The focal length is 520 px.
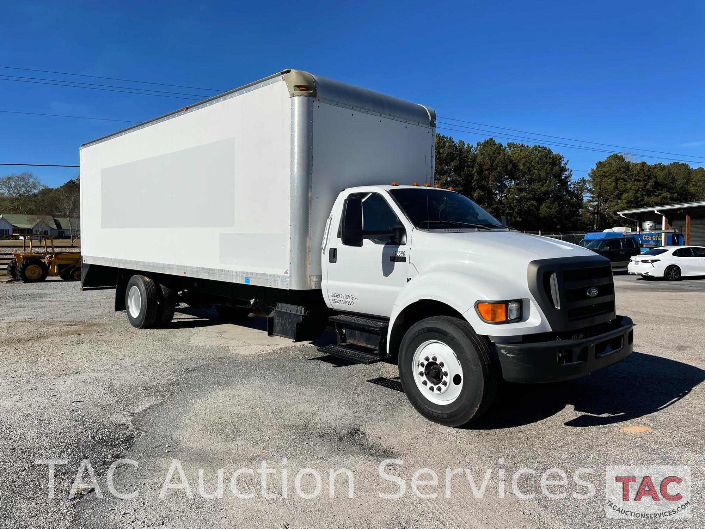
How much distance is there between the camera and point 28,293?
15781 mm

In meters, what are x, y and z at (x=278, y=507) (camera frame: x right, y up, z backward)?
(-0.47, -1.54, -3.29)

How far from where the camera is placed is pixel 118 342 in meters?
8.23

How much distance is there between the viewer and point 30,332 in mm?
9039

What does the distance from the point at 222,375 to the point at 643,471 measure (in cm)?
454

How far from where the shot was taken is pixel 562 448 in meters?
4.18

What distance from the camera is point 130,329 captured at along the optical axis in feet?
30.7

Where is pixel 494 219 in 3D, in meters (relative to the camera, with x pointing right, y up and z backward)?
(1.64, 0.52, -6.00)

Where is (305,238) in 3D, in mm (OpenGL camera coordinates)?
(-549, 296, -5996)

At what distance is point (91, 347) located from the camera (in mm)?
7914

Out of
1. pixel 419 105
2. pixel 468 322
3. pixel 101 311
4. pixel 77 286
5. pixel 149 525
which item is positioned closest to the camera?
pixel 149 525

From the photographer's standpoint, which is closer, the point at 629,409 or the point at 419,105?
the point at 629,409

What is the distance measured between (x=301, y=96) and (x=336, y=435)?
3689 millimetres

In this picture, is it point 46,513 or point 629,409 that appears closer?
point 46,513

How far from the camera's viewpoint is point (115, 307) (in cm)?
1045

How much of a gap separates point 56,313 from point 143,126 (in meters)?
5.09

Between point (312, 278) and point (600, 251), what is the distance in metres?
22.0

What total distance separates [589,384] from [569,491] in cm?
263

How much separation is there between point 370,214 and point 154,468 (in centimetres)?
326

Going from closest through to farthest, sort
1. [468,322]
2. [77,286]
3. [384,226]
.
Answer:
[468,322]
[384,226]
[77,286]

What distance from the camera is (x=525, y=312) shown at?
4312 mm

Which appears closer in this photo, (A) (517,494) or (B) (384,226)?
(A) (517,494)

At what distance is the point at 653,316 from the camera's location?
1084cm
